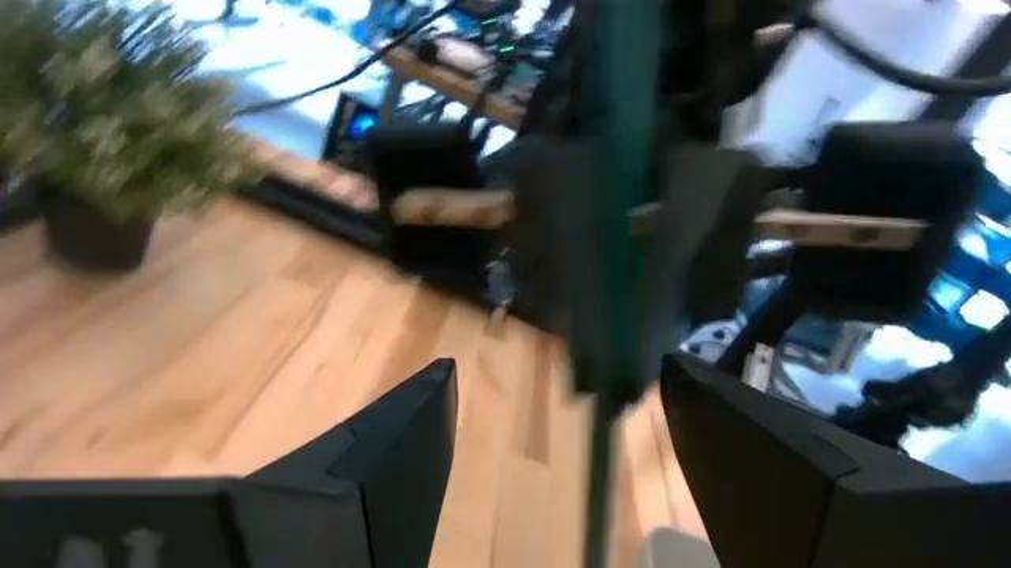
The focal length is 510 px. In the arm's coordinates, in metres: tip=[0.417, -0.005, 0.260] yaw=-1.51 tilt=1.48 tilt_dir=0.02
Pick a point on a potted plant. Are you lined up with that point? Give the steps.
Potted plant: pixel (120, 142)
Spot straight below the gripper: (557, 379)
Error right in the picture ~ -0.237 m
Error up in the picture ~ 0.236 m
Picture right, in the arm's axes = (cos(yaw), sin(yaw)) = (cos(-1.51), sin(-1.51)) = (0.061, -0.998)
Picture up, in the arm's axes = (-sin(yaw), cos(yaw)) = (0.998, 0.061)
Move = error right * picture right + error up * picture up = -0.237 * (0.061, -0.998) + 0.236 * (0.998, 0.061) = (0.221, 0.251) m
Target = tip + move = (0.417, -0.005) + (0.221, 0.251) = (0.638, 0.246) m
Distance to move = sqrt(0.221**2 + 0.251**2) = 0.334 m
Lined up (within 0.02 m)? 0.334 >= 0.02, so no
